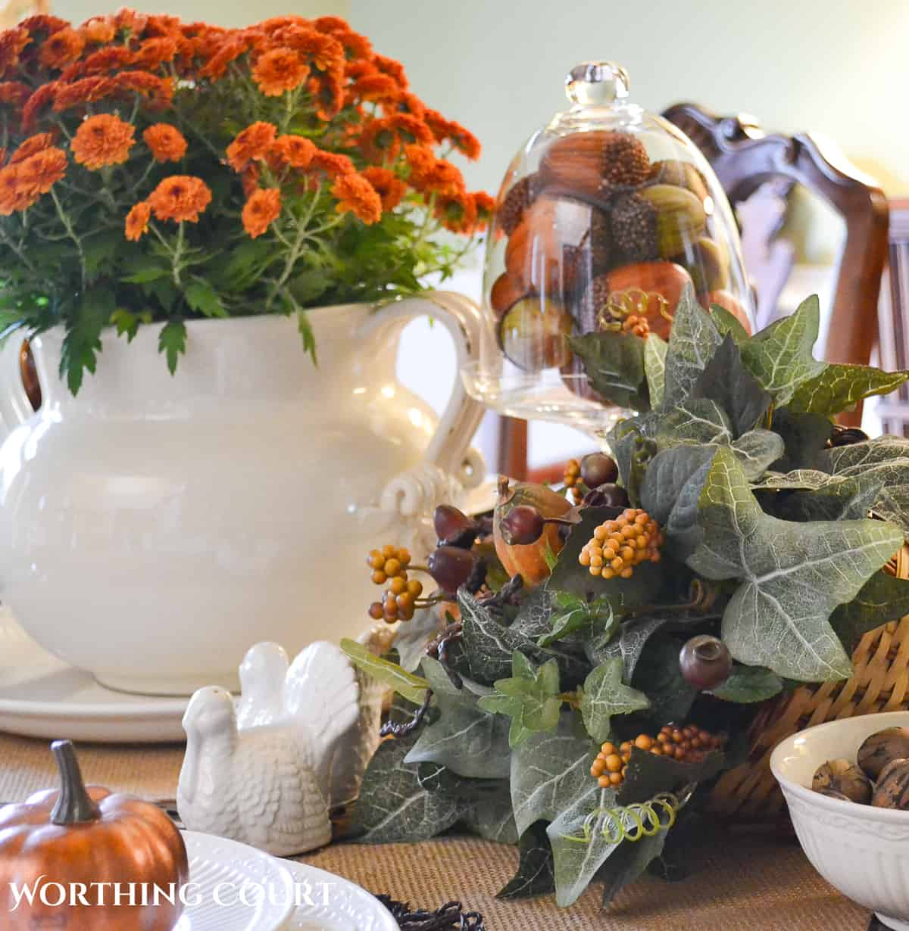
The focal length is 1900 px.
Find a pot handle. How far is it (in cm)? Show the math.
Location: (460, 401)
Edge pixels: (429, 294), (470, 487)
Size in pixels = √((470 - 429)² + (487 - 294)²) = 197 px
Real size ≈ 12.2 cm
Distance from the camera = focal length · real size / size in pixels = 1900 · 12.2 / 197 = 117.7 cm
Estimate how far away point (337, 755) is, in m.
0.93
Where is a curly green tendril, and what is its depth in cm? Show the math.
Location: (629, 820)
Edge pixels: (565, 836), (681, 806)
Size in pixels = √((681 - 565)² + (836 - 806)²) = 120 px
Real size ≈ 5.0 cm
Distance from the camera = focal length · real size / size in pixels = 1900 · 5.0 / 120 = 79.2 cm
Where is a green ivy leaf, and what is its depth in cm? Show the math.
Location: (783, 576)
Edge pixels: (710, 466), (851, 673)
Size in pixels = √((851 - 710)² + (673 - 466)²) = 250 px
Real size ≈ 10.1 cm
Distance from the camera = focal length · real size / size in pixels = 1900 · 10.1 / 250 = 76.8 cm
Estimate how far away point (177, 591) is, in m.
1.10
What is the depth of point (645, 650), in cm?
82.6
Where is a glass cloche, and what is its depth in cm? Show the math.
Location: (598, 257)
Edge pixels: (545, 419), (645, 112)
Size in pixels = √((645 - 545)² + (419 - 112)²) = 323 px
Real size ≈ 18.7 cm
Distance from the camera = focal length · real size / size in pixels = 1900 · 18.7 / 323 = 110.0 cm
